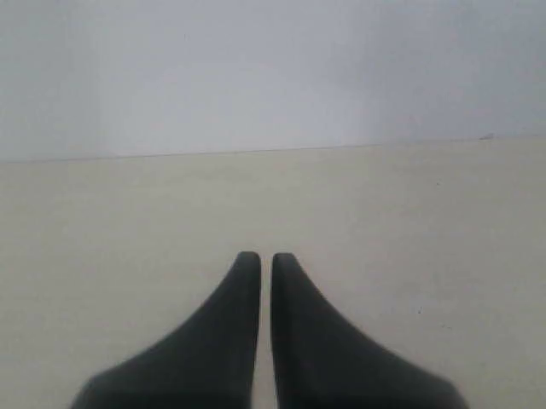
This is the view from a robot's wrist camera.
Which one is more distant from the lens: point (104, 92) or point (17, 359)? Use a full sentence.
Comparing point (17, 359) and point (104, 92), the more distant object is point (104, 92).
How far away does point (493, 352) sit from the point where this was shot? (in centimeters) Use a full sentence.
In this image, the depth of point (493, 352) is roughly 33.1 cm.
For this image, determine the depth of point (89, 348). (in centimeters) Use a full sentence.
Point (89, 348) is at a depth of 35.2 cm.
What's the camera depth reading for point (476, 288)? (in centimeters) Use a full sentence.
Measured from the camera, point (476, 288) is 39.5 cm away.
what depth is point (198, 198) at
(in centimeters) Use a full sentence.
Point (198, 198) appears at a camera distance of 55.7 cm.
Camera-to-point (100, 92) range? (in centimeters) Use a full sentence.
Looking through the camera, point (100, 92) is about 58.7 cm away.
